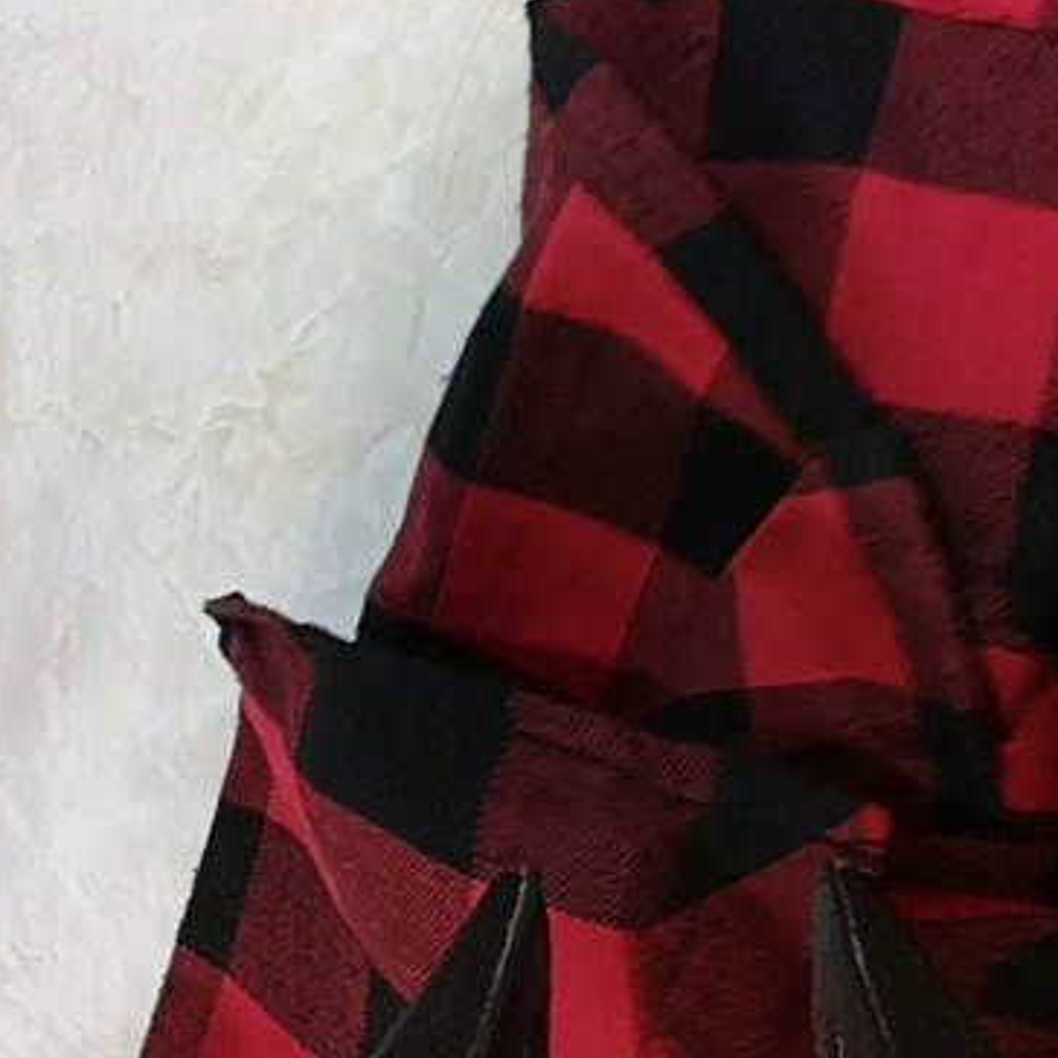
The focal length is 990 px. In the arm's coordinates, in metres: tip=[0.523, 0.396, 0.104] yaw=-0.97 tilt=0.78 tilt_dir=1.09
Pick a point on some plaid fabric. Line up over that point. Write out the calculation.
Plaid fabric: pixel (1007, 472)
Spot straight below the gripper: (852, 809)
Gap right in the image ≈ 0.028 m
Gap up in the image ≈ 0.053 m
Image right, in the arm's axes = (cos(yaw), sin(yaw)) = (cos(-0.97), sin(-0.97)) = (0.565, -0.825)
Image up, in the arm's axes = (-sin(yaw), cos(yaw)) = (0.825, 0.565)
Move = gap right · image right + gap up · image up = 0.028 · (0.565, -0.825) + 0.053 · (0.825, 0.565) = (0.060, 0.007) m
Target = tip + move = (0.523, 0.396) + (0.060, 0.007) = (0.583, 0.403) m
Distance to move = √(0.060² + 0.007²) = 0.060 m
Lined up to begin with (within 0.02 m)? 0.060 ≥ 0.02, so no
